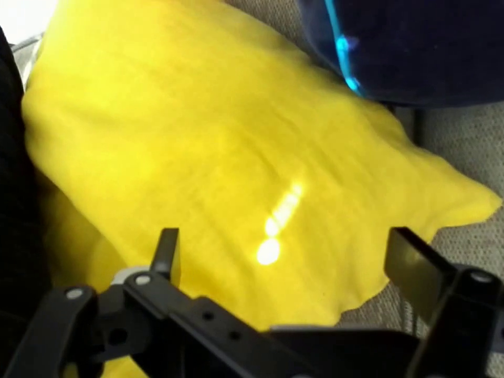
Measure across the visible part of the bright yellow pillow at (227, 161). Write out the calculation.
True span: about 32.7 cm
Endpoints: (24, 116), (483, 219)
Span in the image = sqrt((483 - 24)^2 + (219 - 116)^2) = 470 px
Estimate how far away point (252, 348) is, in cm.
8.0
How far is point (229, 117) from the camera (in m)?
0.22
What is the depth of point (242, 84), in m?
0.23
